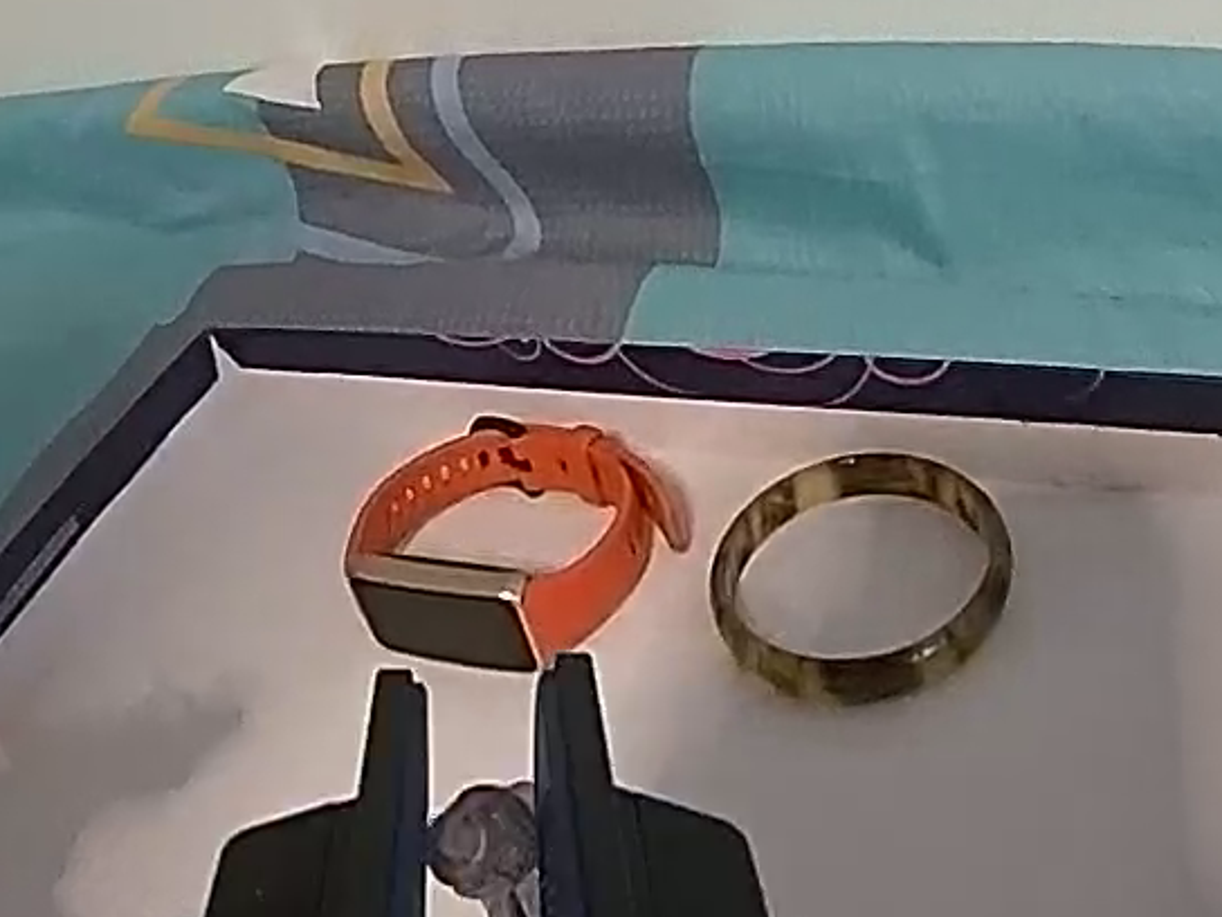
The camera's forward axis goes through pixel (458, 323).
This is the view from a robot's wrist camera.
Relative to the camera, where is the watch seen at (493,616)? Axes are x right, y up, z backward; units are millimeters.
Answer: (5, -50, -274)
